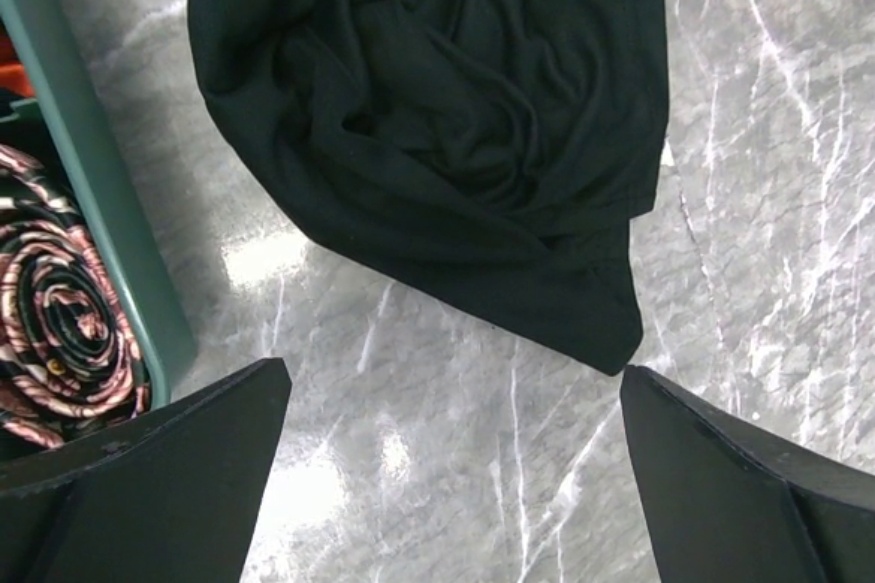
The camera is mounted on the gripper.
Compute the lateral displacement of the green tray at [105, 227] from the center of the fingertips. (in meters) A rough figure will do. Leave out the unit. Positive means right.

-0.11

The black cloth at [450, 108] — how far ahead of the fingertips along the approach axis? (in meters) A rough figure will do. Leave out the unit.

0.14

how far do I still have to push forward to be even with the green tray at [105, 227]
(in meters) A rough figure will do. Leave out the unit.

0.05

